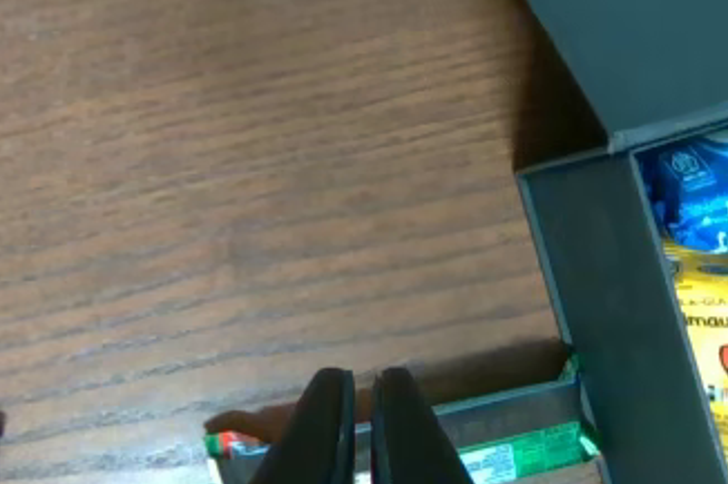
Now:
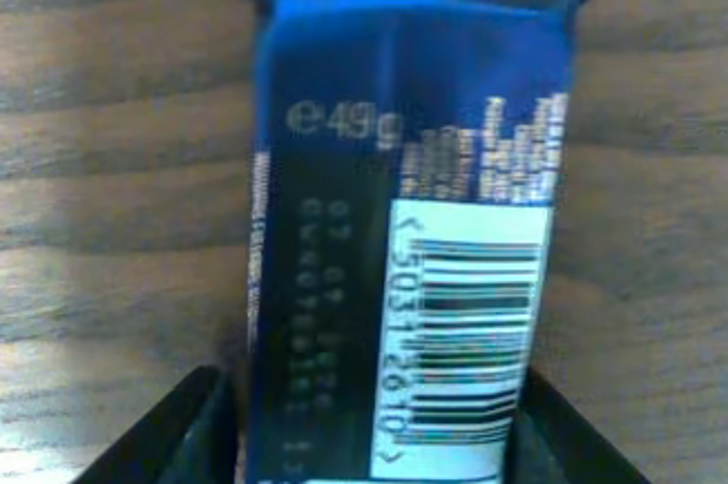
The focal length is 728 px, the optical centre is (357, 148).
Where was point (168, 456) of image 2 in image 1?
on the gripper
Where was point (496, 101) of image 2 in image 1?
out of view
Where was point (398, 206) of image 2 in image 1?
out of view
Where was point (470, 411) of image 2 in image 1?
out of view
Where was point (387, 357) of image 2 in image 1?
out of view
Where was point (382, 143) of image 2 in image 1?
out of view
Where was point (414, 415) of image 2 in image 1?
out of view
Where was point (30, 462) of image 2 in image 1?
out of view
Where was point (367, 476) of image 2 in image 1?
out of view
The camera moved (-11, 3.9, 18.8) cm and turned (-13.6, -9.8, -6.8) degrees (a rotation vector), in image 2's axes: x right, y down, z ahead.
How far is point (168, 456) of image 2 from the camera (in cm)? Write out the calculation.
Match in image 1: it moves with the camera, so can't triangulate
Depth by eye ~ 6.9 cm
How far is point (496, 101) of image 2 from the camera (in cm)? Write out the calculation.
Match in image 1: out of view, so can't triangulate
Depth by eye ~ 7.6 cm
